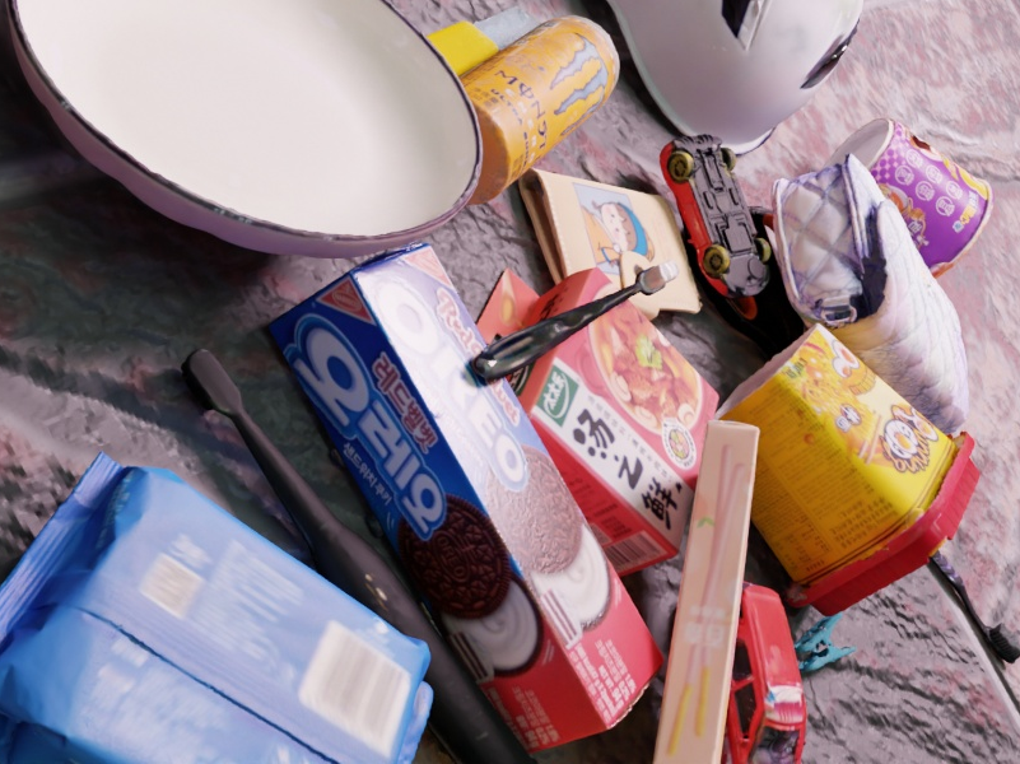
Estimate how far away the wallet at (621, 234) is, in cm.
66.0
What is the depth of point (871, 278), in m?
0.734
